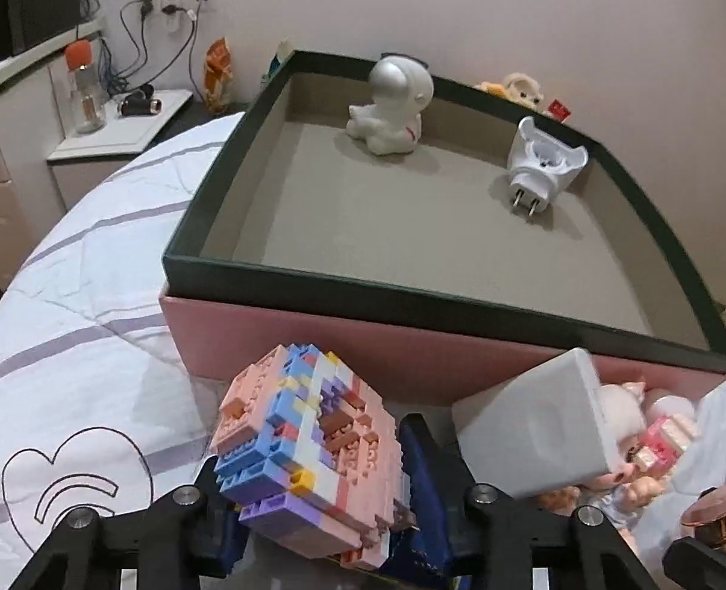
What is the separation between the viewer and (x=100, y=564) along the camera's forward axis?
0.155 ft

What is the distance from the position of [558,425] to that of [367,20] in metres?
1.094

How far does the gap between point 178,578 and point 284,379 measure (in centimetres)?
4.9

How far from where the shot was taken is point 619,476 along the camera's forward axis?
10.0 cm

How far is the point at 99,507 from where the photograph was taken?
8.3cm

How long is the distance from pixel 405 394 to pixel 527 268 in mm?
123

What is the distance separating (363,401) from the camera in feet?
0.317

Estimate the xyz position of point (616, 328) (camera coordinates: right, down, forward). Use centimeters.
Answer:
(8.9, 0.9, 10.8)

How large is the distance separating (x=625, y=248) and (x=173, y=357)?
31.3cm

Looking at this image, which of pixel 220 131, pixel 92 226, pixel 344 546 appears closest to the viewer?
pixel 344 546

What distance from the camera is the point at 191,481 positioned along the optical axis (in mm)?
100

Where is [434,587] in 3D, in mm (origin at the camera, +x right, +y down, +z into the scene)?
(24, 87, 86)

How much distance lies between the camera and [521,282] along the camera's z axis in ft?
0.642

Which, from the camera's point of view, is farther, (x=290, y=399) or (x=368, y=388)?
(x=368, y=388)

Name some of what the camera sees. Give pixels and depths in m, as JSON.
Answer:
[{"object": "round desk", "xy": [87, 355], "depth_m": 0.116}, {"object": "pastel brick model", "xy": [307, 463], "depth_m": 0.067}, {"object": "pink-sided box", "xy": [461, 367], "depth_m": 0.116}, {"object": "white plug adapter", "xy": [542, 165], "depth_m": 0.236}]

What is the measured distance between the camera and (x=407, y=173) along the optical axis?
240mm

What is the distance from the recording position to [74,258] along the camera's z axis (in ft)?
0.471
